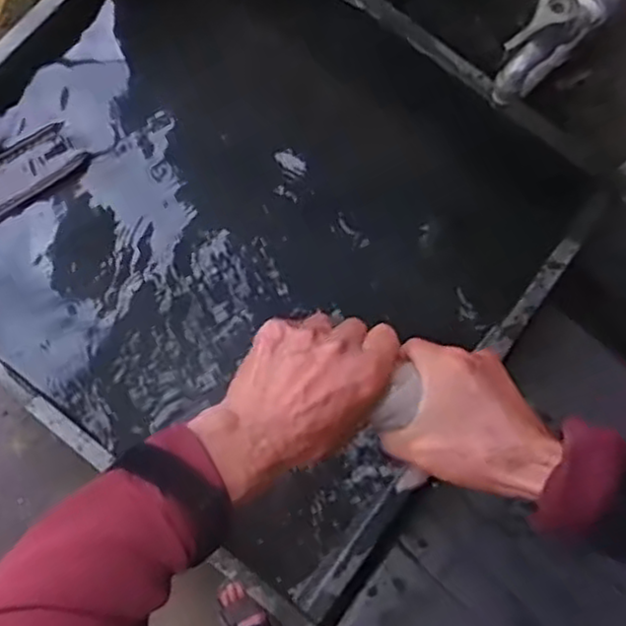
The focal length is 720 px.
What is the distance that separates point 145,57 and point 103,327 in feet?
1.147

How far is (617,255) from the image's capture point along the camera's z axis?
2.843 feet

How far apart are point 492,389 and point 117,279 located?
1.263ft

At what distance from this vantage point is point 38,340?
64.6 centimetres

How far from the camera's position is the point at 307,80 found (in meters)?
0.832

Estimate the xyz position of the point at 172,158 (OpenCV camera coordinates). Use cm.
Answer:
(-15.3, -16.4, 74.2)

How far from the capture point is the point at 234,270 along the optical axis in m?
0.695

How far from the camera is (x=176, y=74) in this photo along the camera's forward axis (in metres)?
0.829

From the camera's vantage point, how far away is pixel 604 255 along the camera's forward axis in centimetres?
88.0

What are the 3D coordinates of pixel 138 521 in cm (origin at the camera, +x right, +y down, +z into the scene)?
(-8.5, 9.9, 33.6)

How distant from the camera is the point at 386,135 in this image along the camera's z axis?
83.4 cm

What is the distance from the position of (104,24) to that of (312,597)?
63.5 centimetres

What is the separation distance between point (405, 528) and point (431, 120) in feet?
1.428

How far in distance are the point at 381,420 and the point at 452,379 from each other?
52mm

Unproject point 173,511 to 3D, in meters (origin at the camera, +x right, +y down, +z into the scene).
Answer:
(-0.072, 0.099, 0.355)

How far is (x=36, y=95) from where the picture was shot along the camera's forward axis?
71.3 cm

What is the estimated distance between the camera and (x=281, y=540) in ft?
2.117
